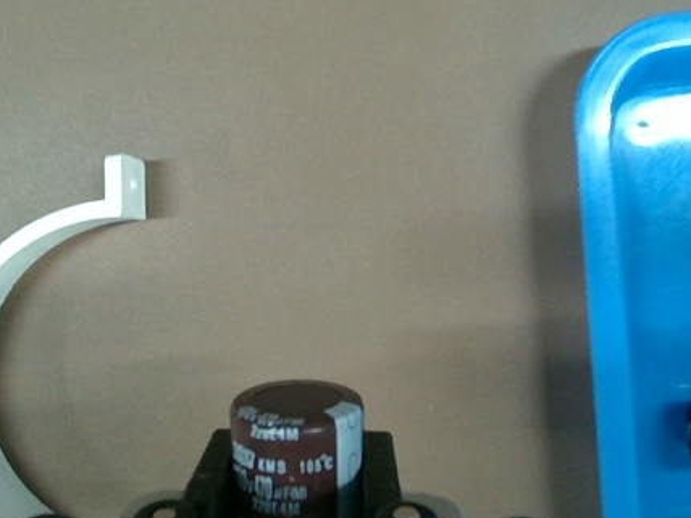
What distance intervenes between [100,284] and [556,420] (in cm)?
20.8

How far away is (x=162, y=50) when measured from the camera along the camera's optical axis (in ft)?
0.870

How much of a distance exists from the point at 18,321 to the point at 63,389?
0.036 metres

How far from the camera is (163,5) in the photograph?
0.864 ft

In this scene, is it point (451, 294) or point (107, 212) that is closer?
point (107, 212)

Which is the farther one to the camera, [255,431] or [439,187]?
[439,187]

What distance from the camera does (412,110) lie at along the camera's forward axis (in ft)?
0.865

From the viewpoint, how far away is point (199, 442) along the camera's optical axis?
27.9 cm

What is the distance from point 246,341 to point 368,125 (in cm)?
10.7

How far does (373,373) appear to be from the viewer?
27.4 centimetres

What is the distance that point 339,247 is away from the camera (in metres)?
0.270

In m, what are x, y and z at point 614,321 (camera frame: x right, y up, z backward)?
(0.102, -0.024, -0.237)

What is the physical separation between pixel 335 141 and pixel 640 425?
179mm

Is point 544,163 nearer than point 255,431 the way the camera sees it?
No

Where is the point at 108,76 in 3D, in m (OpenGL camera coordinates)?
(-0.102, 0.079, -0.267)

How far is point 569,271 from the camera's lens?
267 millimetres

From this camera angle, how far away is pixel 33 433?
28.1cm
